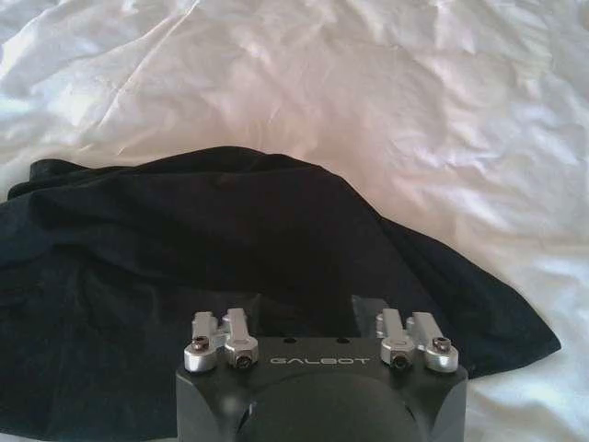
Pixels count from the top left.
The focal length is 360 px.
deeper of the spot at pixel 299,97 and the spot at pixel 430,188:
spot at pixel 299,97
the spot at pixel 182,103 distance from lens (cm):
42.3
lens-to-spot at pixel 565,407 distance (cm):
25.4
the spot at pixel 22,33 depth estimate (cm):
48.4
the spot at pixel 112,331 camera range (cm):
23.9
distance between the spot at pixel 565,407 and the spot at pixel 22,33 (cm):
71.6
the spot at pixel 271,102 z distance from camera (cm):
43.5
